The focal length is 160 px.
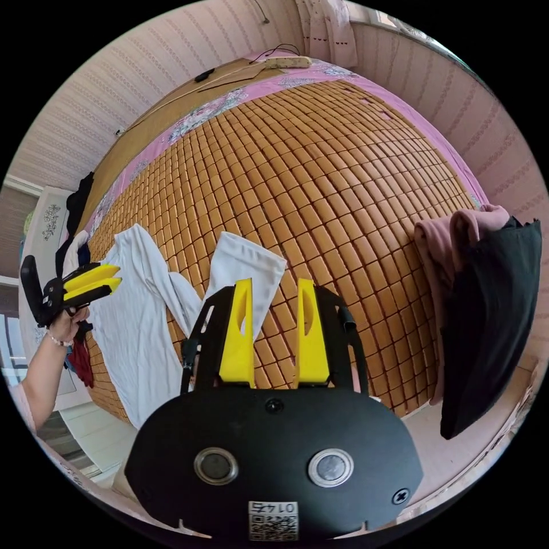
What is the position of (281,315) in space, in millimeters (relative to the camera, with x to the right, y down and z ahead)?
(11, 59, 255)

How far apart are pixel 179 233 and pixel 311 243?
0.940ft

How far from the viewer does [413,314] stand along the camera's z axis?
21.0cm

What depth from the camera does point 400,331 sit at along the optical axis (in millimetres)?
212

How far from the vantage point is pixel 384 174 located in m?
0.234

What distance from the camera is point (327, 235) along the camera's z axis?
249mm

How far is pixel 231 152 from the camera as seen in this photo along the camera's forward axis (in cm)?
30.6

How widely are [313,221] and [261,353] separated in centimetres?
24.2

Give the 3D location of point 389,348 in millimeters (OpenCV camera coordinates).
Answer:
(195, 118, 214)

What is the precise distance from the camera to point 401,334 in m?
0.212

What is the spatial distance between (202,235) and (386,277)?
35.2 cm

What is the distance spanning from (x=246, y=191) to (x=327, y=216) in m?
0.165

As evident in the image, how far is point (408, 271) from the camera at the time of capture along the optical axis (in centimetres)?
21.7

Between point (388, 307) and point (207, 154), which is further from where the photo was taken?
point (207, 154)

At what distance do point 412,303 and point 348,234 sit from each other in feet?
0.547

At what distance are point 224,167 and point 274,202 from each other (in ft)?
0.543

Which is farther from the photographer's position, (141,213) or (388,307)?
(141,213)

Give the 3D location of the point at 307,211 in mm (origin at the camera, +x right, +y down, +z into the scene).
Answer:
(57, -116, 259)

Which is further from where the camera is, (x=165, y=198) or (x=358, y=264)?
(x=165, y=198)

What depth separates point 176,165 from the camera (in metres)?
0.346

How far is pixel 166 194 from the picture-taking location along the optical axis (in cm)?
34.3
